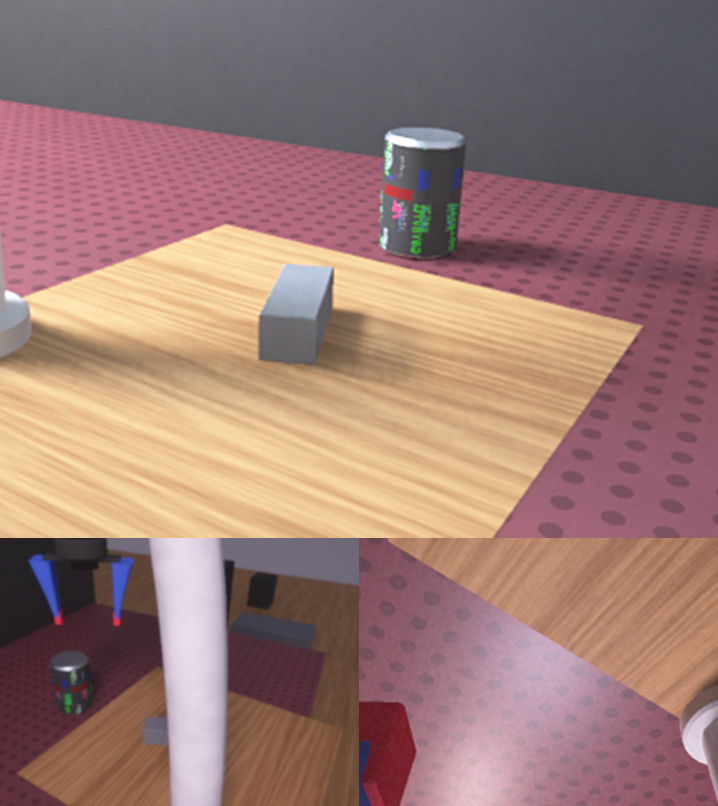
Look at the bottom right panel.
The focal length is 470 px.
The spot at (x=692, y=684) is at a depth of 38.4 centimeters.
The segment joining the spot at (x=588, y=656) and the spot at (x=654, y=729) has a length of 10.5 centimeters.
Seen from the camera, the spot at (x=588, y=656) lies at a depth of 37.1 centimeters.
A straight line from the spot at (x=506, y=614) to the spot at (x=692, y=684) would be 16.6 centimeters long.
